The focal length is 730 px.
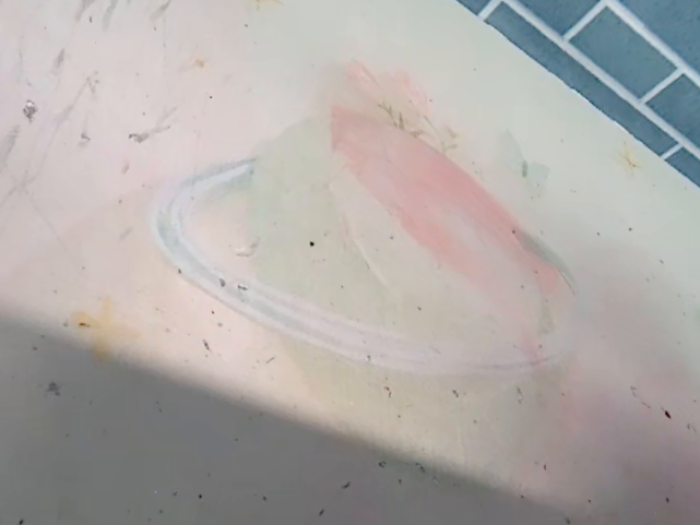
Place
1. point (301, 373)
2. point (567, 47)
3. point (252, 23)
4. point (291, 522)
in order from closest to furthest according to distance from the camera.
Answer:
point (291, 522) → point (301, 373) → point (252, 23) → point (567, 47)

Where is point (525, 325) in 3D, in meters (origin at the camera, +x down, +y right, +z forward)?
(0.037, 0.095, 0.413)

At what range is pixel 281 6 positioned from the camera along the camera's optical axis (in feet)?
1.38

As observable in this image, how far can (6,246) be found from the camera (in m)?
0.25

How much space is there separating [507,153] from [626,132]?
18.6 centimetres

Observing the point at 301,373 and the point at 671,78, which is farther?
the point at 671,78

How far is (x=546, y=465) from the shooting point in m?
0.36

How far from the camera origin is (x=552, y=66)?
0.63 m

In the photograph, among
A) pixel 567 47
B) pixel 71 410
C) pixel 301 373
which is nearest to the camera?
pixel 71 410

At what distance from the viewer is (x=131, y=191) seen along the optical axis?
293 mm

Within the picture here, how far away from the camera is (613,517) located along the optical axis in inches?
14.79

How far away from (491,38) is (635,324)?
212 mm

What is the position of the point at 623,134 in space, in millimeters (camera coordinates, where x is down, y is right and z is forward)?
(-86, 213, 622)

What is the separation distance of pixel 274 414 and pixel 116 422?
0.06 metres

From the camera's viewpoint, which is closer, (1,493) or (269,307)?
(1,493)

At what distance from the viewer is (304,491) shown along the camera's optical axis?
0.27m

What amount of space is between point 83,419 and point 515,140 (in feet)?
1.17

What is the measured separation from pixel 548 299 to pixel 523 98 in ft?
0.53

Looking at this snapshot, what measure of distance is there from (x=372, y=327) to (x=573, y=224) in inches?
8.68

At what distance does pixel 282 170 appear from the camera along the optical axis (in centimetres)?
35.3

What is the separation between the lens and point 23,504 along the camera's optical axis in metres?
0.21

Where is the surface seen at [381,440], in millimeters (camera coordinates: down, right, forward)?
(73, 12, 306)

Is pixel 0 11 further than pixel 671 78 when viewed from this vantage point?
No
